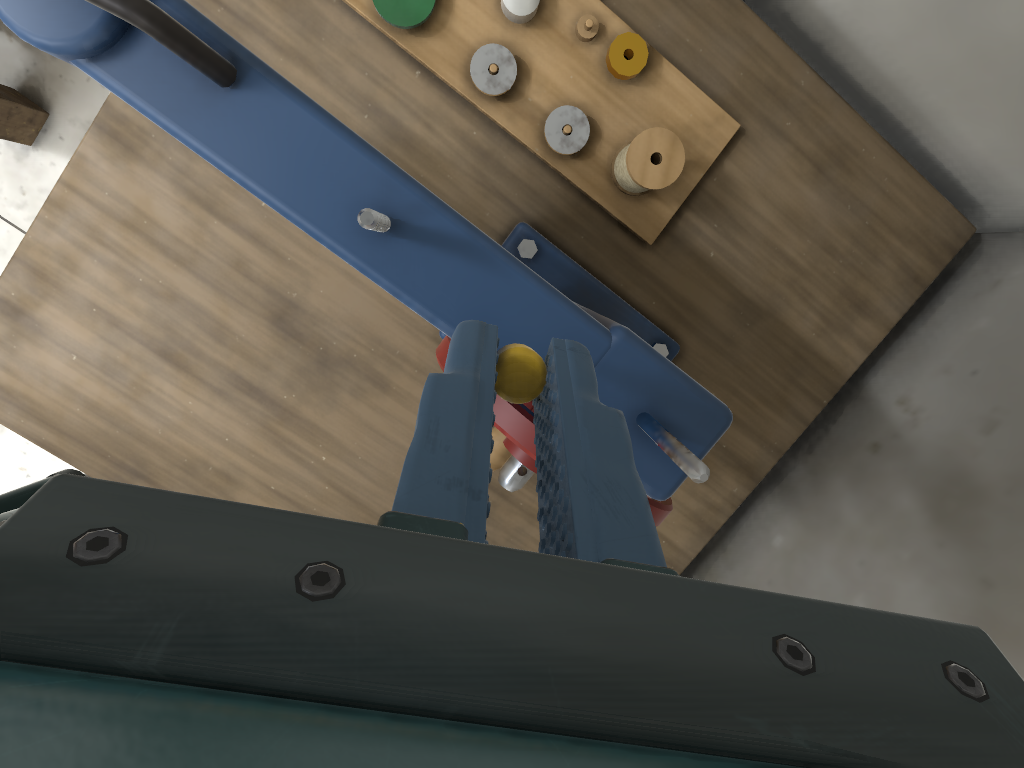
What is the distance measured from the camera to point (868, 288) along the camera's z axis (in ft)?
1.449

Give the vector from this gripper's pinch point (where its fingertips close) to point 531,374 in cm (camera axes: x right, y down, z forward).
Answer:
(0.3, 0.3, -1.3)

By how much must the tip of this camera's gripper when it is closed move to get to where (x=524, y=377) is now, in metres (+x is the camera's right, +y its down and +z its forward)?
(0.002, 0.004, -0.013)

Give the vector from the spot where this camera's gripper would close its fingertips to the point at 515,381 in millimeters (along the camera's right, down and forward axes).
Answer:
(0, 5, -13)

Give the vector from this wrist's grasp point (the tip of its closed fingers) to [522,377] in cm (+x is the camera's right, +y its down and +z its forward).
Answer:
(0.1, 0.4, -1.3)

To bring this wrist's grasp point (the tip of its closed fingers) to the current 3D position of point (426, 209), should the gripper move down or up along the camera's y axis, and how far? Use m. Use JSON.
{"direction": "up", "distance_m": 0.055}

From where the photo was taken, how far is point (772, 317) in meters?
0.441

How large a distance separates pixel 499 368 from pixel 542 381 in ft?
0.036

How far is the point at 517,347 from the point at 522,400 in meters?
0.013

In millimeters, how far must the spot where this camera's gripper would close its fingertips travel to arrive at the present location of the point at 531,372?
14

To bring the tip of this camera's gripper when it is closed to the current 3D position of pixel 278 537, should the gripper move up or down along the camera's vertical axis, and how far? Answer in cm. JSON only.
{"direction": "down", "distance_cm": 2.1}

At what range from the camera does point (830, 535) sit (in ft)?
1.339

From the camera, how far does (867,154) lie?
42.0 centimetres

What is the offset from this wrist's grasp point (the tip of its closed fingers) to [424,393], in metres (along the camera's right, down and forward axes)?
(-0.018, 0.007, -0.040)

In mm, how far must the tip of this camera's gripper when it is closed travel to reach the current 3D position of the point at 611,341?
74

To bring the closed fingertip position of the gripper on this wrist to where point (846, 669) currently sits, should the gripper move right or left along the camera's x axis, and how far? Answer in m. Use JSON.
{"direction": "right", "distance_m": 0.035}

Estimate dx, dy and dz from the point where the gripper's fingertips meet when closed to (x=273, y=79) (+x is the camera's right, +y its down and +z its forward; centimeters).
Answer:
(-7.9, -9.4, 3.7)

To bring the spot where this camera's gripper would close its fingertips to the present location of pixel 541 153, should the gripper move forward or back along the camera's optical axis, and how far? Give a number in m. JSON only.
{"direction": "forward", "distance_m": 0.243}

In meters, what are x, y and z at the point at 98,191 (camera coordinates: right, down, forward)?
(-0.276, -0.128, 0.389)
